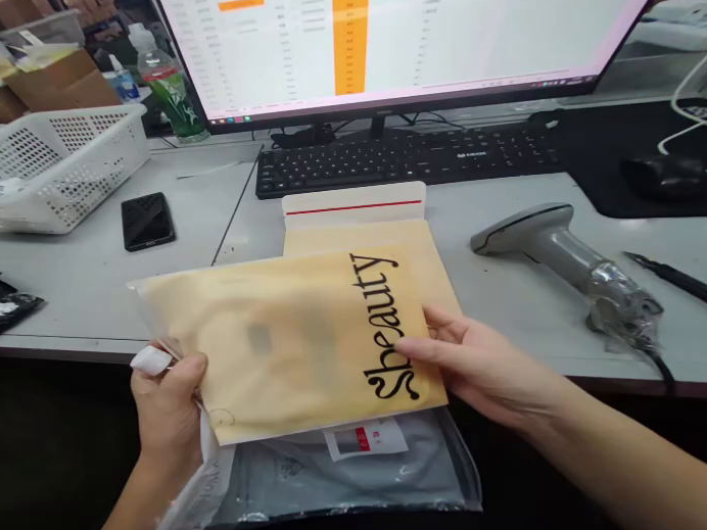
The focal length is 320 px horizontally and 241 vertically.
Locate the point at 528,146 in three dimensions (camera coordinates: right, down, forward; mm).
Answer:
(242, -220, 553)

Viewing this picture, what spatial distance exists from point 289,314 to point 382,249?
10.1cm

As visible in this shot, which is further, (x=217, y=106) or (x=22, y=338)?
(x=217, y=106)

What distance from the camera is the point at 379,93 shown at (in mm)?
505

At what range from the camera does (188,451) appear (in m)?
0.20

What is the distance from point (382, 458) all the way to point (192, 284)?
0.27 m

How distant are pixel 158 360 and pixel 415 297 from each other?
0.21 meters

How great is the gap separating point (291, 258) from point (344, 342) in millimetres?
94

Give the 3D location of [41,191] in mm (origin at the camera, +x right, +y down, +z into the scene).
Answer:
(-452, -144, 406)

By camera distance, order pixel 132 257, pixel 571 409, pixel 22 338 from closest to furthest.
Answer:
pixel 571 409, pixel 22 338, pixel 132 257

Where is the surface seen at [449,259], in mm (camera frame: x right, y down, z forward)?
(108, -5, 412)

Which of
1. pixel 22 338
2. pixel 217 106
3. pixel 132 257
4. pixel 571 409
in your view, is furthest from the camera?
pixel 217 106

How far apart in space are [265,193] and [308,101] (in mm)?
177

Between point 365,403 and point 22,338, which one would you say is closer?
point 365,403

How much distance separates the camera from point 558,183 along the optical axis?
51.4 cm

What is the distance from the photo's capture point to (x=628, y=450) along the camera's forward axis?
0.709ft

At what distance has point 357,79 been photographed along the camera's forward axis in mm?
486

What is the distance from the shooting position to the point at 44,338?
1.025 ft

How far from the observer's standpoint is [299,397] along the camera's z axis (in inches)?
8.80

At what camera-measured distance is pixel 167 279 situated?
0.714 ft

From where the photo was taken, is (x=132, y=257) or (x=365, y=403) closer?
(x=365, y=403)

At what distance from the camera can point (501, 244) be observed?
381 millimetres

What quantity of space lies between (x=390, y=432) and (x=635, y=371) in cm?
21.2
